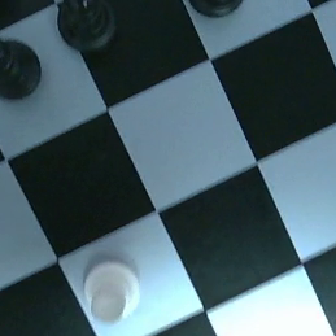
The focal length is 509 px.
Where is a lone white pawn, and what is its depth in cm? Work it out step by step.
Pixel: (112, 288)
Edges: (112, 261), (112, 323)
Apparent size = 323 − 261 = 62 px
Actual size ≈ 1.8 cm
Distance = focal length × actual size / apparent size = 509 × 1.8 / 62 = 14.8 cm
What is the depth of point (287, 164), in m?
0.145
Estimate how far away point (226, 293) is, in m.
0.149
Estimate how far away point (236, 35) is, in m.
0.140
